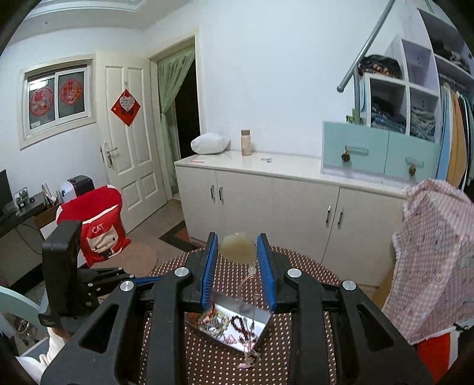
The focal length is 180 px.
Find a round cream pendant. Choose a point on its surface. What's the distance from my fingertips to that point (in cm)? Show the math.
Where the fingertips would meet: at (238, 243), depth ≈ 12.9 cm
Round cream pendant: at (237, 250), depth ≈ 12.0 cm
Forward = object depth - fingertip depth = 12.0 - 12.9 = -0.9 cm
Right of the fingertips ≈ -0.1 cm
Down from the fingertips ≈ 0.2 cm
Total distance = √(forward² + right² + down²) = √((-0.9)² + (-0.1)² + 0.2²) = 0.9 cm
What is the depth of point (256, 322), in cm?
31.1
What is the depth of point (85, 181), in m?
1.101
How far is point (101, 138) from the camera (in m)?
1.307
